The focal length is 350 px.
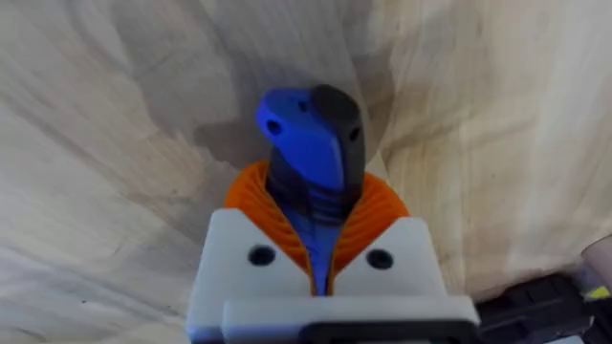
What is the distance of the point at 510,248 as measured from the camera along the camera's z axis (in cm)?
34.5

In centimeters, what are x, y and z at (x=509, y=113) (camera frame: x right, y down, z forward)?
(11.6, -3.2, 20.4)

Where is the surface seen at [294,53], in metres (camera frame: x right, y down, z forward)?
(-0.007, -0.049, 0.153)

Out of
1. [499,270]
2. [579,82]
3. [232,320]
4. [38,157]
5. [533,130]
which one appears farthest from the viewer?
[499,270]

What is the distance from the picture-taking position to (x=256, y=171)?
17.9 centimetres

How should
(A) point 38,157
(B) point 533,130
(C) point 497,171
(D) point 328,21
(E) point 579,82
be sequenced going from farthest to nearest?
(C) point 497,171 > (B) point 533,130 > (E) point 579,82 > (A) point 38,157 > (D) point 328,21

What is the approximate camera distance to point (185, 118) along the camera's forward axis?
0.167 m

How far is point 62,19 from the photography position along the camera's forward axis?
0.127 metres

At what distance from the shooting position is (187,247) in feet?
0.799

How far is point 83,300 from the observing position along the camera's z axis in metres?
0.271

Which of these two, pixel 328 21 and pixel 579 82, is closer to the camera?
pixel 328 21

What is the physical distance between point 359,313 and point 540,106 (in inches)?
7.01

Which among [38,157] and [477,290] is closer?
[38,157]

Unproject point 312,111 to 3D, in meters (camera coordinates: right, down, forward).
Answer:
(0.001, -0.025, 0.157)

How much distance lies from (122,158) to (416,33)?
0.154 meters

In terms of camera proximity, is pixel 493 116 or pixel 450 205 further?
pixel 450 205

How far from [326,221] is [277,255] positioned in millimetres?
47

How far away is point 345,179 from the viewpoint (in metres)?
0.165

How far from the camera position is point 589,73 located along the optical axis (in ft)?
0.633

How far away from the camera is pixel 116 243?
0.225 meters

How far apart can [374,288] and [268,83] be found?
0.099 metres

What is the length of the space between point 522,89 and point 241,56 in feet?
0.500

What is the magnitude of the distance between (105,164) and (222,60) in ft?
0.279
